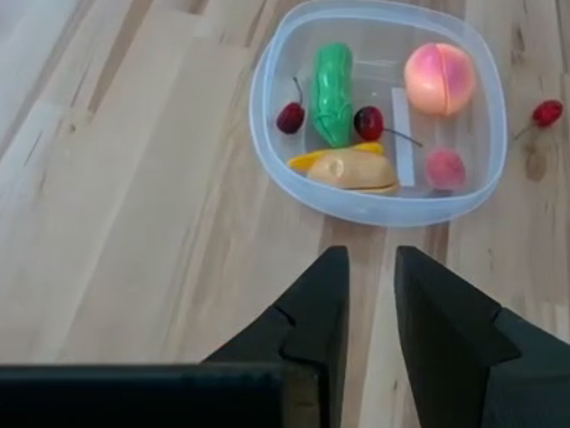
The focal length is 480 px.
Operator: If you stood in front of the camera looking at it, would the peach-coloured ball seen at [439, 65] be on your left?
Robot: yes
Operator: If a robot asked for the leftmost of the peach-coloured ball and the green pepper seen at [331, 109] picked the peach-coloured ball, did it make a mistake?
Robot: yes
